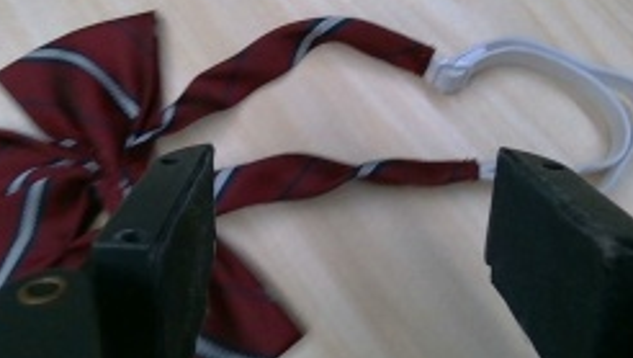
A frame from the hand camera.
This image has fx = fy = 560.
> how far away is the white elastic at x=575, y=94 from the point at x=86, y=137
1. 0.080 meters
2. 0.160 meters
2
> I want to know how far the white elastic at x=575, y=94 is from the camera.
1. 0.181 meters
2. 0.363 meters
1
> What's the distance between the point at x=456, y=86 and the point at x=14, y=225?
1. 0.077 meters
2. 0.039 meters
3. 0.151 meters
3
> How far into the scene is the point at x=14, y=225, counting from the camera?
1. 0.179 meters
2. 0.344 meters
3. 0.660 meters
1
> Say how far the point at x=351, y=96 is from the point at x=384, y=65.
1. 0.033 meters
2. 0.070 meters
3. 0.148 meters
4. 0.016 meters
4
